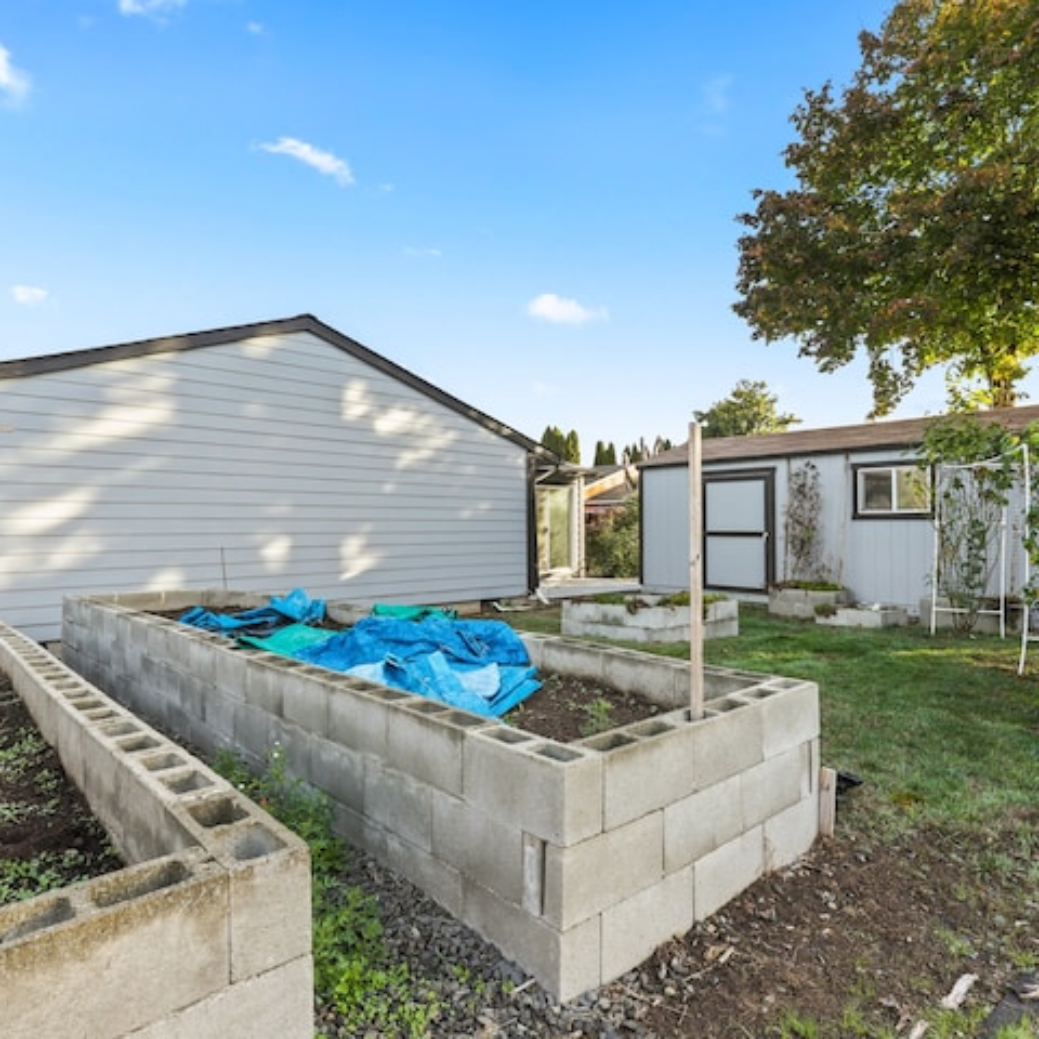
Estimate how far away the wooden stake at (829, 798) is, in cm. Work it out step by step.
Endpoints: (828, 767), (827, 838)
Real size: about 32.1 cm
Apparent size = sqrt((828 - 827)^2 + (838 - 767)^2) = 71 px
Focal length: about 670 px
Depth = focal length * real size / apparent size = 670 * 32.1 / 71 = 302.9 cm
